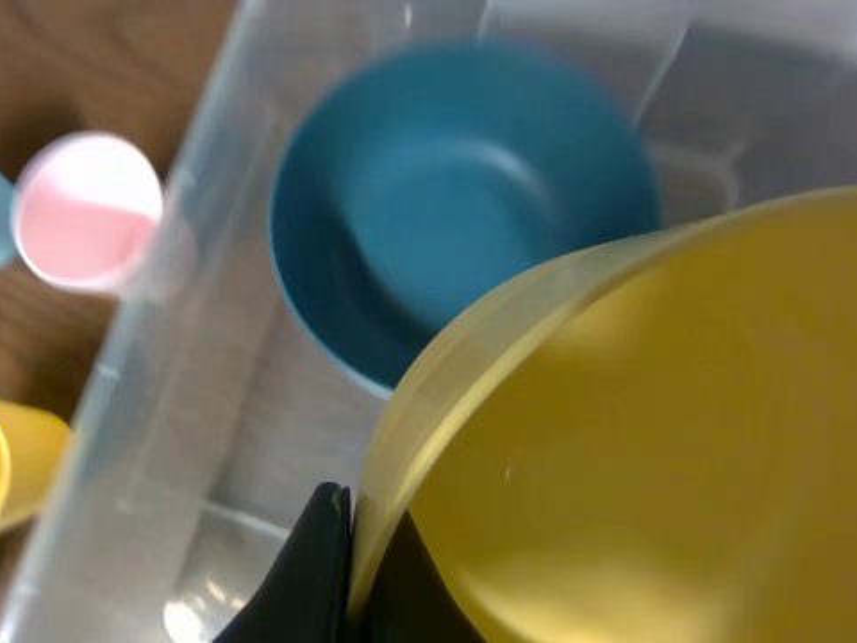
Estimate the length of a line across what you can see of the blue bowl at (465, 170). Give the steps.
Actual span ~ 16.1 cm
Edge pixels: (284, 288), (603, 91)
Apparent span = sqrt((603 - 284)**2 + (288 - 91)**2) = 375 px
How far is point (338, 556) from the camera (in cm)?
7.1
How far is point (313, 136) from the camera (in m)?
0.255
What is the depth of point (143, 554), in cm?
33.1
